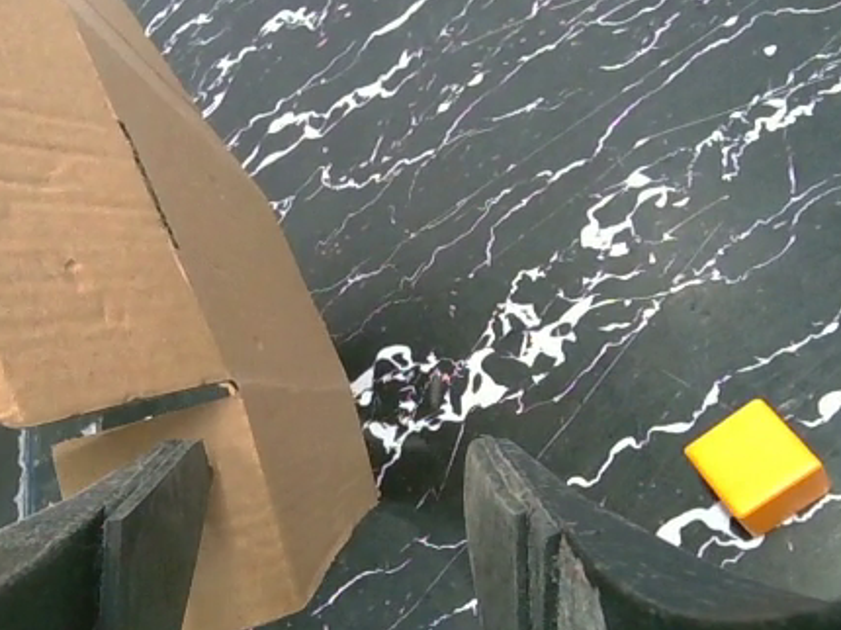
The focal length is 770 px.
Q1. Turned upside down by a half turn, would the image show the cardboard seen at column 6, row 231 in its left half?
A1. no

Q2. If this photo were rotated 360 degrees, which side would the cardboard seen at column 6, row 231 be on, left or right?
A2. left

